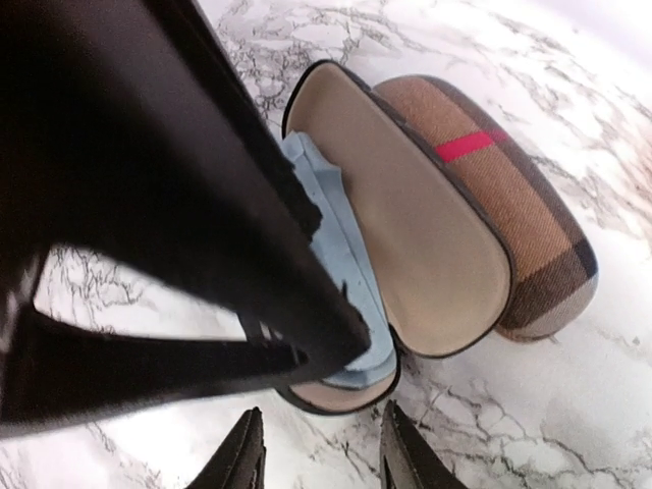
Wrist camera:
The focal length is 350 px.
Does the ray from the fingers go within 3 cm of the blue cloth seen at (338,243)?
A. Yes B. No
A
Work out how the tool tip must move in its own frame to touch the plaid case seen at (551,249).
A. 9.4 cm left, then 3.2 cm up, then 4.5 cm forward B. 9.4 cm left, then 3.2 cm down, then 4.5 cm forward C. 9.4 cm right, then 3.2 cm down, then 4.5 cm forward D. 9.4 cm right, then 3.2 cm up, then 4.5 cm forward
D
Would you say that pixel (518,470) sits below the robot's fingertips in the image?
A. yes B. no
A
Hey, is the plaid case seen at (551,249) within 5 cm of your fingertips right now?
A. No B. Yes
A
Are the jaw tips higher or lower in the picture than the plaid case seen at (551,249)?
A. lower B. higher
A
